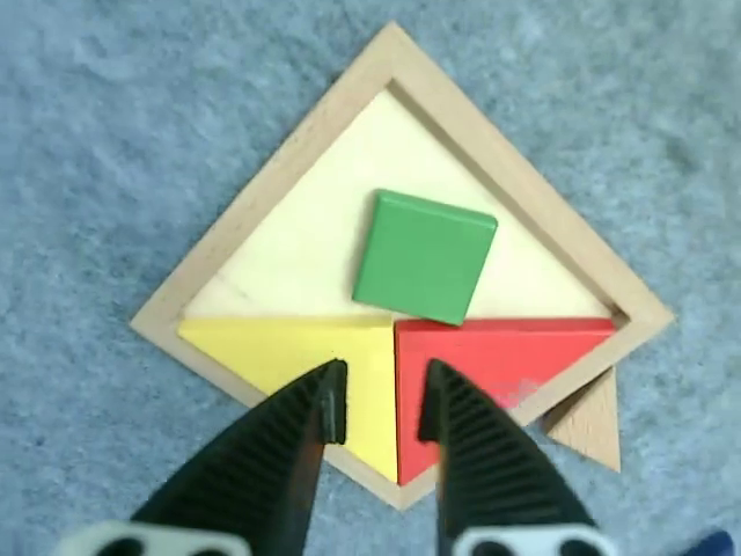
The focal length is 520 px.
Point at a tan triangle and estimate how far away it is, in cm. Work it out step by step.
Pixel: (589, 423)
Opposite edges: (542, 422), (617, 418)
Size in the image = √((617 − 542)² + (422 − 418)²) = 75 px
Actual size ≈ 2.5 cm
Distance from the camera = focal length × actual size ÷ size in the image = 520 × 2.5 ÷ 75 = 17.3 cm
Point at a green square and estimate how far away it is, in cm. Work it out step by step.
Pixel: (422, 255)
Opposite edges: (363, 244), (480, 272)
Size in the image = √((480 − 363)² + (272 − 244)²) = 120 px
Actual size ≈ 3.5 cm
Distance from the camera = focal length × actual size ÷ size in the image = 520 × 3.5 ÷ 120 = 15.2 cm
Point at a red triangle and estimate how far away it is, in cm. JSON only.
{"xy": [486, 355], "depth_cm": 16.4}
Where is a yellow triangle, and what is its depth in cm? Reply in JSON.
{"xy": [314, 348], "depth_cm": 16.5}
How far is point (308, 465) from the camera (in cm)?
9.9
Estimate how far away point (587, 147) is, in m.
0.14
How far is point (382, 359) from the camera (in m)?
0.17
